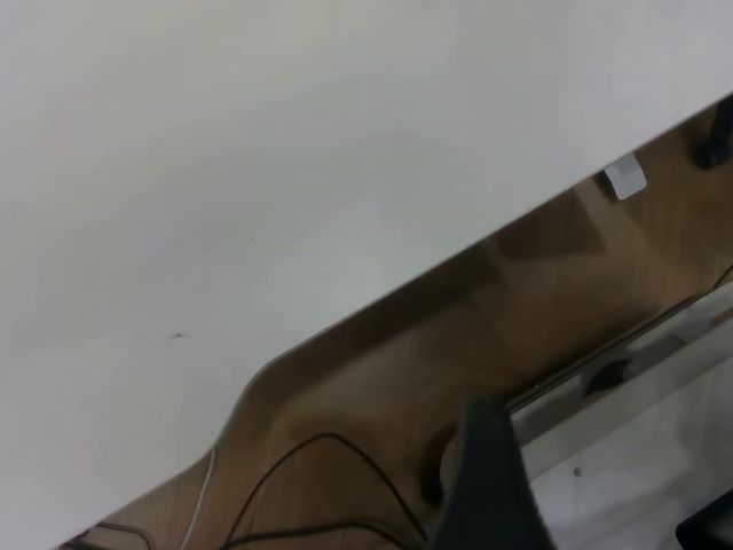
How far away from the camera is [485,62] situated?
1.312ft

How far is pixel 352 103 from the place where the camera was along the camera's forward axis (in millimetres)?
391

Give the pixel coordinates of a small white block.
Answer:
(624, 177)

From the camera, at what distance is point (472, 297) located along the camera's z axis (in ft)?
3.488

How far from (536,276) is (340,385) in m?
0.342

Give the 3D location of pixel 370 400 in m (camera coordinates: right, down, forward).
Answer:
(-0.006, 0.173, 1.028)

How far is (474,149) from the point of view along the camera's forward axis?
39.0 cm

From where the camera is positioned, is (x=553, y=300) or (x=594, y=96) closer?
(x=594, y=96)

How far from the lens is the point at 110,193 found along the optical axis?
1.248 feet

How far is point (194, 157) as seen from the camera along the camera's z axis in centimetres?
38.8

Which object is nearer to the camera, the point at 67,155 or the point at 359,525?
the point at 67,155

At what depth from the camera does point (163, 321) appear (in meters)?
0.365

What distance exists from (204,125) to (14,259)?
122 millimetres

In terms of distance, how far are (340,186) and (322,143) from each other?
27 millimetres

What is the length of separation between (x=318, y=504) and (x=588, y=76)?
76.1cm

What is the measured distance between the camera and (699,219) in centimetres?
110.8

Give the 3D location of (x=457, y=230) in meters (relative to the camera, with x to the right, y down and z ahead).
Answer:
(0.045, -0.028, 0.379)
